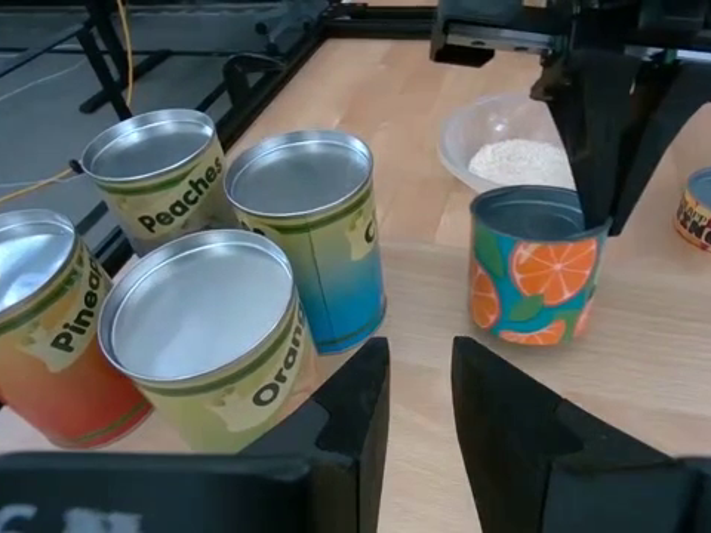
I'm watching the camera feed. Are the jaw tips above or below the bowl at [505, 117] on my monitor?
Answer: below
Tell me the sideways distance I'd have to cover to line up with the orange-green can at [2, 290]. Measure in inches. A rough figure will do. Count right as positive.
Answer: -6
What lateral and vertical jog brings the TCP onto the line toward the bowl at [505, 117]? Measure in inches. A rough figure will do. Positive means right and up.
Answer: [4, 1]
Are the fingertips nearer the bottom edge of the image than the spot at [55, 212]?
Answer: yes
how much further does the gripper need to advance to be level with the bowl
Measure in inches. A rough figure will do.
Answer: 14
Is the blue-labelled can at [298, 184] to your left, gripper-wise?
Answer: yes
